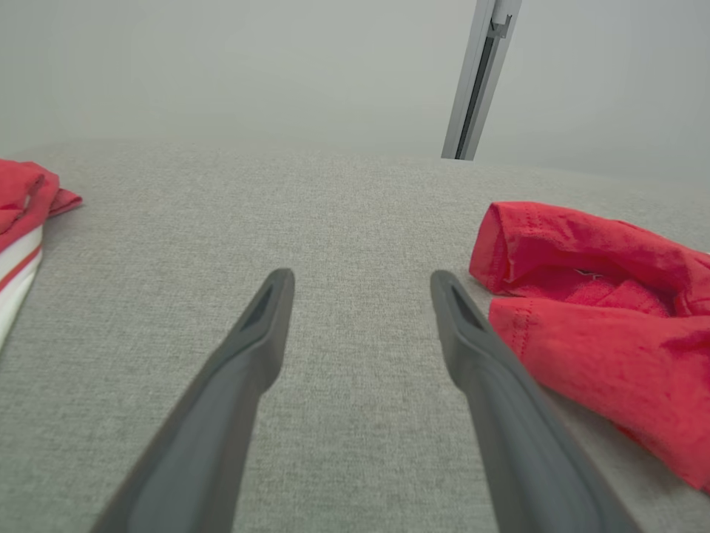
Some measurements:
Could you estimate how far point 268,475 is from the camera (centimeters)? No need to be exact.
About 14 cm.
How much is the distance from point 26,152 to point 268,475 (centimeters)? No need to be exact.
About 42 cm.
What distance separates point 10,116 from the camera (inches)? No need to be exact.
About 26 in.
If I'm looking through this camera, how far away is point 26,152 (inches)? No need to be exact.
About 14 in.
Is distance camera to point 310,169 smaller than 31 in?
Yes.
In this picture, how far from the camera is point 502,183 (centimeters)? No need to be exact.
About 34 cm.
